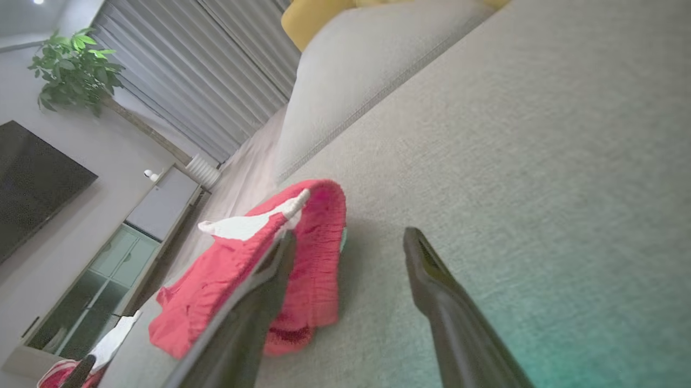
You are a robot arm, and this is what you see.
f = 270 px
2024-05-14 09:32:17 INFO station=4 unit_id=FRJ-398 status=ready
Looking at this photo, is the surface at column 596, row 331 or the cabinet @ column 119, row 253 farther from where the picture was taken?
cabinet @ column 119, row 253
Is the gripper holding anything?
Nothing clearly gripped; jaws are open
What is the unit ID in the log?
FRJ-398
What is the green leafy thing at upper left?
A plant
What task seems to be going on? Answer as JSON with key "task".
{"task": "picking up or handling clothes on a sofa"}
